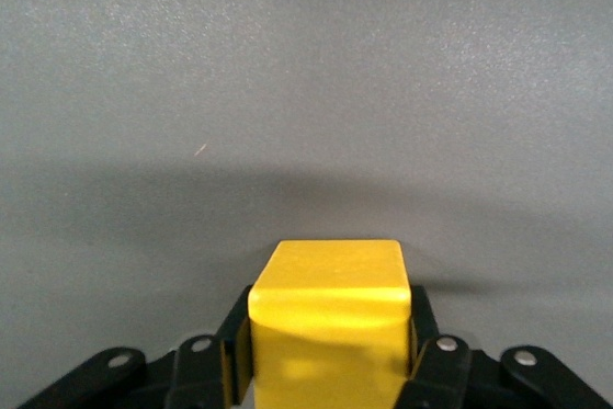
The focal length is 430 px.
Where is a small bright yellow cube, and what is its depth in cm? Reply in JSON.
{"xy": [330, 300], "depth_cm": 12.2}
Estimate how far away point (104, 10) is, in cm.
16.5
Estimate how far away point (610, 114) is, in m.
0.168
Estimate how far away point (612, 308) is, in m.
0.176
